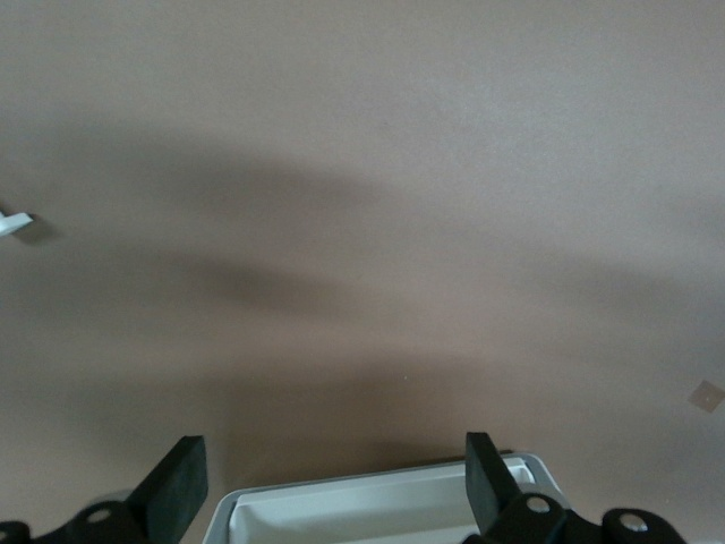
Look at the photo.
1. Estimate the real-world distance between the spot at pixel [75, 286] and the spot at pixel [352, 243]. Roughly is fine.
Estimated: 21 centimetres.
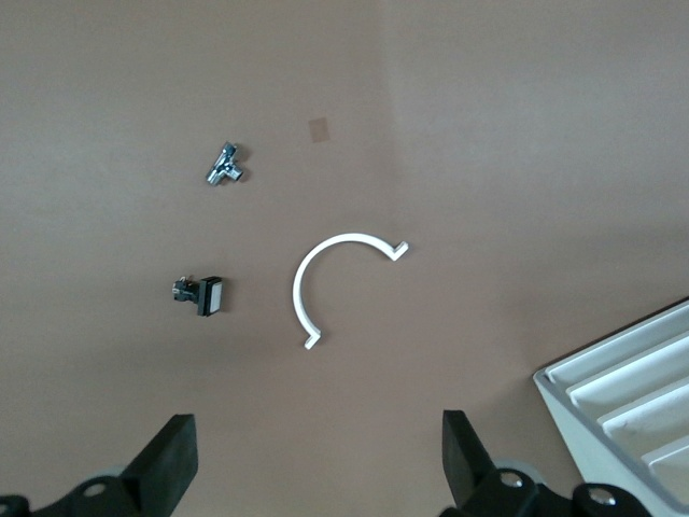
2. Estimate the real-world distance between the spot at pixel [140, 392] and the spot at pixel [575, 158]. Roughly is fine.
Estimated: 70 centimetres.
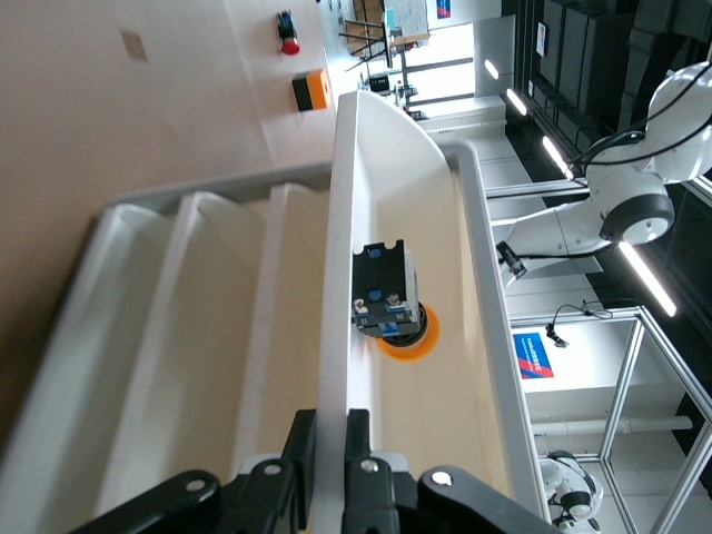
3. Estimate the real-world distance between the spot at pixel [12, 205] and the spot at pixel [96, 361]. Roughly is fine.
Estimated: 11 centimetres.
